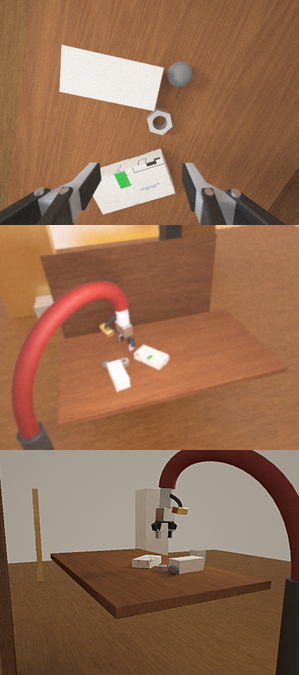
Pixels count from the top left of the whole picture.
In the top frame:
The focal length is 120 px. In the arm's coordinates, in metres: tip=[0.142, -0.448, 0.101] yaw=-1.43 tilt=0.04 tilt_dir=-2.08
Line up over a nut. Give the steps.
Nut: at (162, 127)
Where the gripper would land: (145, 125)
Error right in the picture ≈ 0.030 m
Error up in the picture ≈ -0.001 m
Picture right, in the arm's axes = (cos(yaw), sin(yaw)) = (cos(-1.43), sin(-1.43)) = (0.140, -0.990)
Picture up, in the arm's axes = (-sin(yaw), cos(yaw)) = (0.990, 0.140)
Move = error right × picture right + error up × picture up = 0.030 × (0.140, -0.990) + (-0.001) × (0.990, 0.140) = (0.003, -0.030) m
Target = tip + move = (0.142, -0.448) + (0.003, -0.030) = (0.145, -0.478) m
Length of the move = √(0.003² + (-0.030)²) = 0.030 m
Lined up before the move (within 0.02 m)? 0.030 ≥ 0.02, so no
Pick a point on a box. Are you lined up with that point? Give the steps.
Box: at (109, 78)
Where the gripper would land: (145, 125)
Error right in the picture ≈ -0.043 m
Error up in the picture ≈ 0.081 m
Picture right, in the arm's axes = (cos(yaw), sin(yaw)) = (cos(-1.43), sin(-1.43)) = (0.140, -0.990)
Picture up, in the arm's axes = (-sin(yaw), cos(yaw)) = (0.990, 0.140)
Move = error right × picture right + error up × picture up = -0.043 × (0.140, -0.990) + 0.081 × (0.990, 0.140) = (0.074, 0.054) m
Target = tip + move = (0.142, -0.448) + (0.074, 0.054) = (0.216, -0.394) m
Length of the move = √(0.074² + 0.054²) = 0.092 m
Lined up (within 0.02 m)? 0.092 ≥ 0.02, so no
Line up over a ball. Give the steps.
Ball: at (180, 74)
Where the gripper would land: (145, 125)
Error right in the picture ≈ 0.051 m
Error up in the picture ≈ 0.086 m
Picture right, in the arm's axes = (cos(yaw), sin(yaw)) = (cos(-1.43), sin(-1.43)) = (0.140, -0.990)
Picture up, in the arm's axes = (-sin(yaw), cos(yaw)) = (0.990, 0.140)
Move = error right × picture right + error up × picture up = 0.051 × (0.140, -0.990) + 0.086 × (0.990, 0.140) = (0.092, -0.038) m
Target = tip + move = (0.142, -0.448) + (0.092, -0.038) = (0.234, -0.486) m
Length of the move = √(0.092² + (-0.038)²) = 0.100 m
Lined up before the move (within 0.02 m)? 0.100 ≥ 0.02, so no
